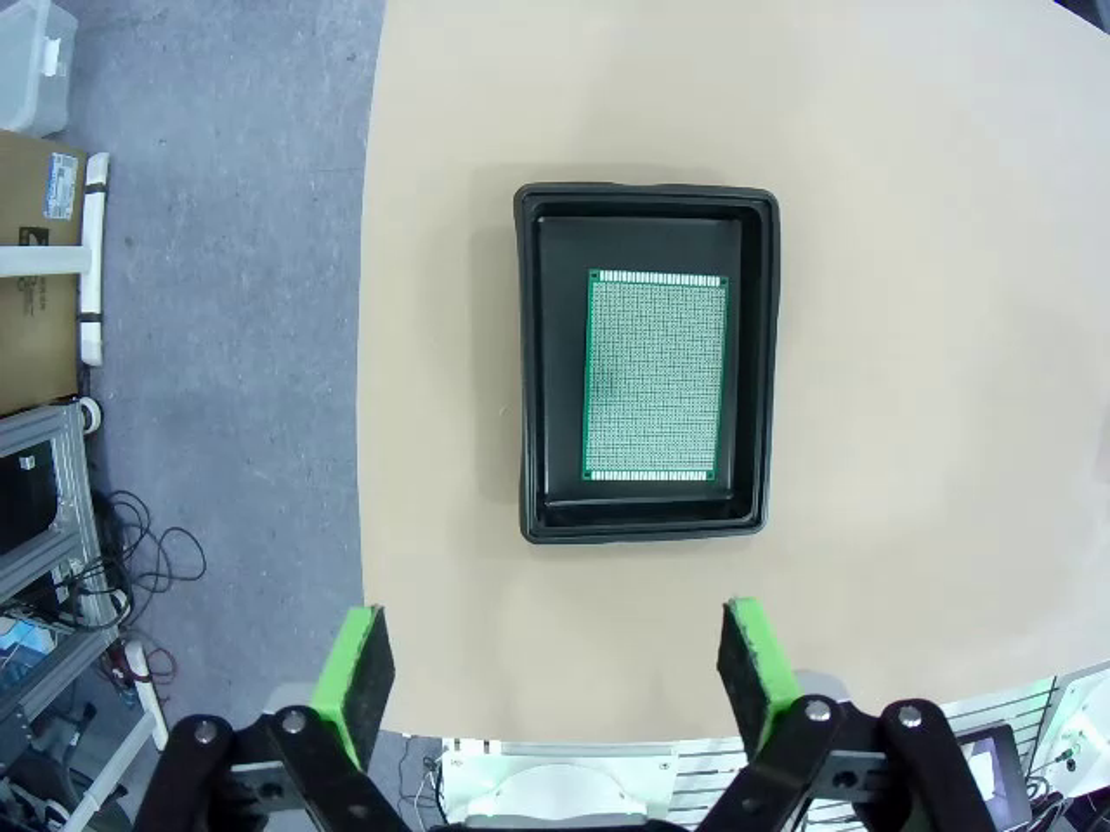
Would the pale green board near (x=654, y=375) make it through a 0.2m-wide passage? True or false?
true

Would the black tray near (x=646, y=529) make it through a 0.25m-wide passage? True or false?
true

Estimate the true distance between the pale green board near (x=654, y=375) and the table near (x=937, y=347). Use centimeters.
19.4cm

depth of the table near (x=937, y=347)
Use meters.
0.352m

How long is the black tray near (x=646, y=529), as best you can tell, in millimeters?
189mm

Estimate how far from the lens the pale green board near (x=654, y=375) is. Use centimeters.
34.9cm

